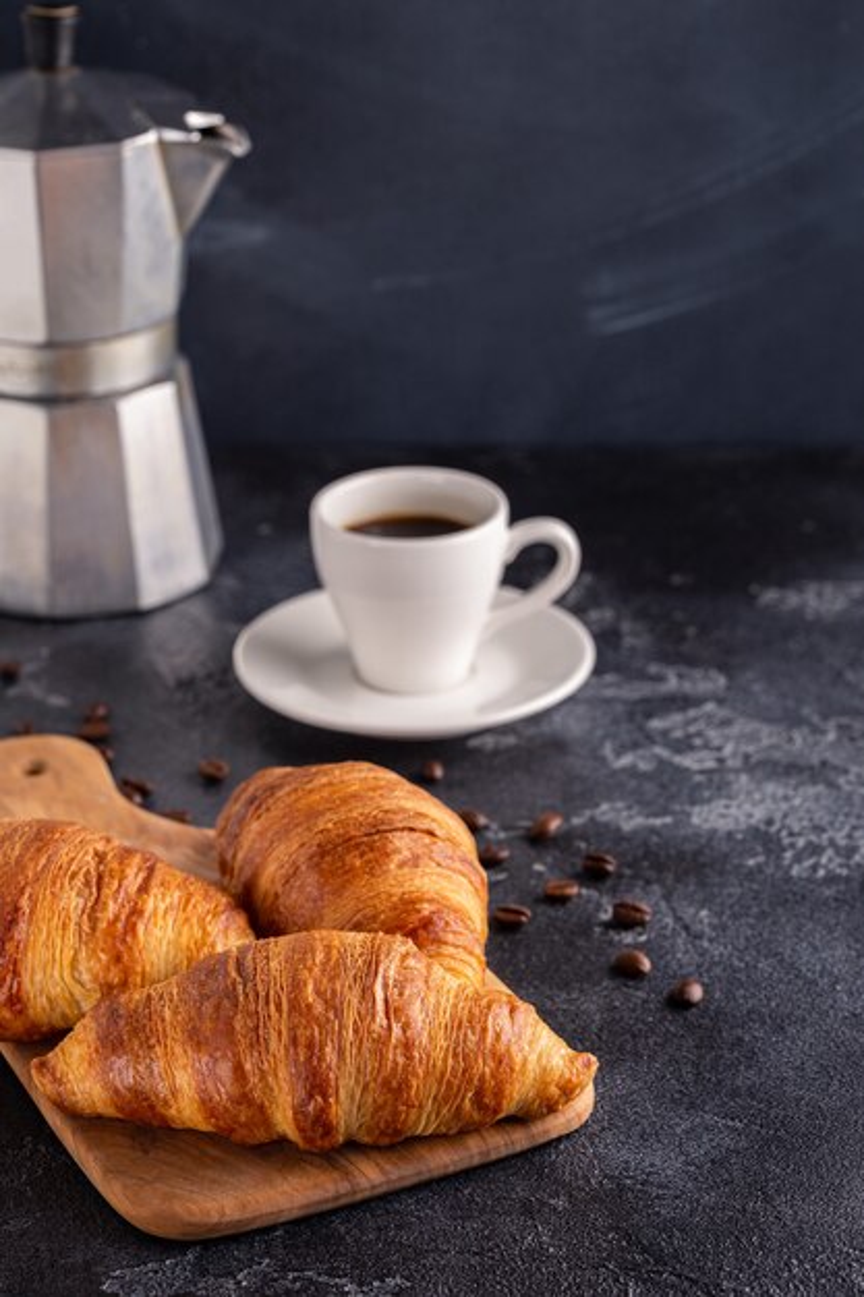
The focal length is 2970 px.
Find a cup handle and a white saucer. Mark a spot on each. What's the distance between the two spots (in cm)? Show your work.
Cup handle: at (548, 583), depth ~ 100.0 cm
White saucer: at (347, 705), depth ~ 97.7 cm
Offset across the image ~ 7.9 cm
Depth offset = 100.0 - 97.7 = 2.3 cm
Distance = sqrt(offset across the image**2 + depth offset**2) = sqrt(7.9**2 + 2.3**2) = 8.2 cm
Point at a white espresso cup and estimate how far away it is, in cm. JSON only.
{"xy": [427, 574], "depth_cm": 96.6}
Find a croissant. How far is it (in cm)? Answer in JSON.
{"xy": [313, 1049], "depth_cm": 75.2}
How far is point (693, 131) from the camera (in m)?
1.17
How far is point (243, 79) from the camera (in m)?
1.15
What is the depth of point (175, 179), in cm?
102.0
